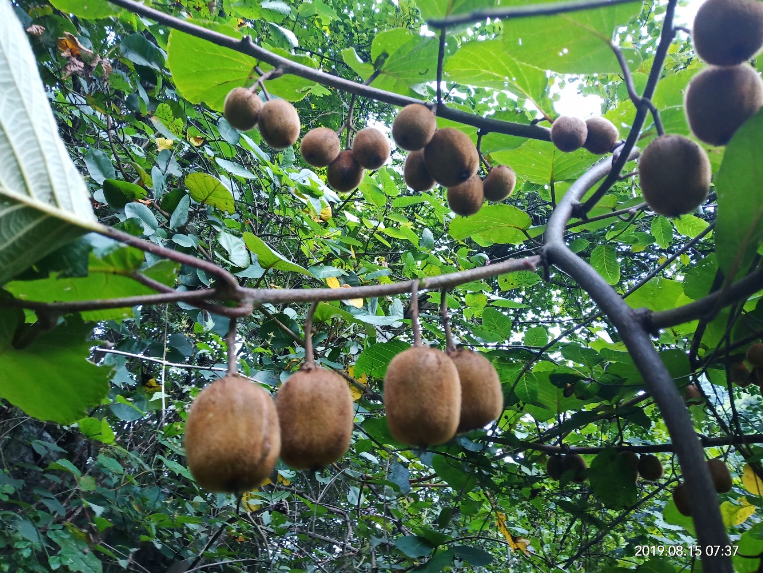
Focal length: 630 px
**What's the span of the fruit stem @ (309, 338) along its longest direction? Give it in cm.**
About 3.5 centimeters

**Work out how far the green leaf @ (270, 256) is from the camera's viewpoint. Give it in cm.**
About 61.0 centimeters

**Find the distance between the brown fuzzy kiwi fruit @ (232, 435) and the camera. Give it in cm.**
About 27.8 centimeters

